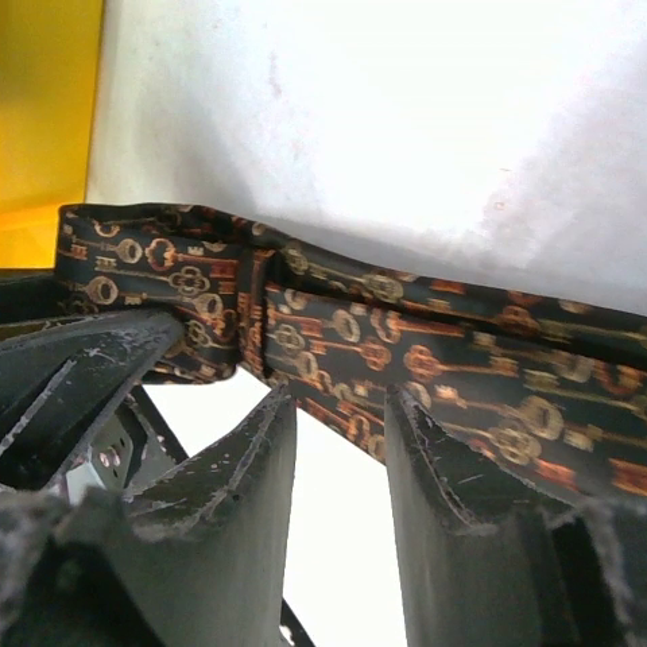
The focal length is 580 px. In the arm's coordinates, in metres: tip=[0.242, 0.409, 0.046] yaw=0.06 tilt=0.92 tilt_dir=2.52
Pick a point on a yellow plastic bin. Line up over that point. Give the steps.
Yellow plastic bin: pixel (19, 43)
Going straight down, the gripper lands at: (404, 363)
Error right in the image: about -0.166 m
Error up in the image: about 0.094 m
Image right, in the arm's axes = (cos(yaw), sin(yaw)) = (cos(0.06), sin(0.06)) = (0.998, 0.060)
Image up, in the arm's axes = (-sin(yaw), cos(yaw)) = (-0.060, 0.998)
Move = error right * image right + error up * image up = -0.166 * (0.998, 0.060) + 0.094 * (-0.060, 0.998) = (-0.171, 0.084) m
Goal = tip + move = (0.242, 0.409) + (-0.171, 0.084) = (0.071, 0.493) m
Length of the move = sqrt((-0.171)^2 + 0.084^2) = 0.191 m
Lined up to begin with (within 0.02 m)? 0.191 >= 0.02, so no
